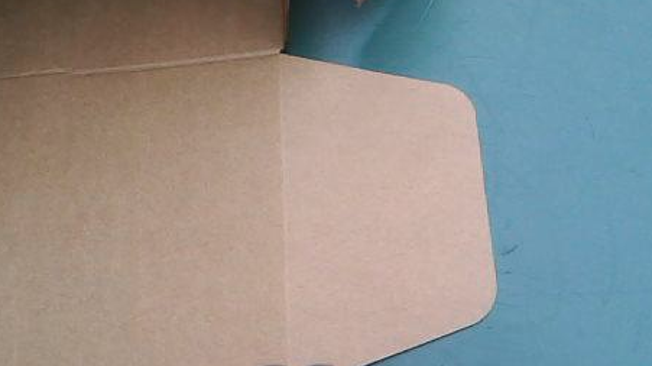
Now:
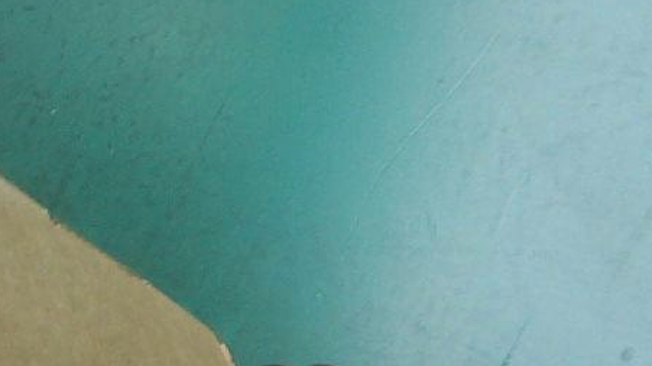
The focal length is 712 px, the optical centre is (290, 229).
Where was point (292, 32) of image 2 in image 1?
out of view
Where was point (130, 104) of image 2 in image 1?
out of view
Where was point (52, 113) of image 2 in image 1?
out of view
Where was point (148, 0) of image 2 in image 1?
out of view
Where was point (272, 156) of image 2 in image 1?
out of view
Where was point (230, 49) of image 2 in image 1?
out of view
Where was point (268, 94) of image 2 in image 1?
out of view
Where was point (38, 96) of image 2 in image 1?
out of view
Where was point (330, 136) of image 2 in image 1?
out of view
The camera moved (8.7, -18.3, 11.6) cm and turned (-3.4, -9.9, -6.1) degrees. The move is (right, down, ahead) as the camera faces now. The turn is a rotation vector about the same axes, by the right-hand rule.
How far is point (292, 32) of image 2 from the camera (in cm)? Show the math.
Match in image 1: out of view, so can't triangulate
Estimated depth ≈ 29.5 cm
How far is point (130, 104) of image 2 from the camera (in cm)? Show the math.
Match in image 1: out of view, so can't triangulate
Estimated depth ≈ 30.7 cm
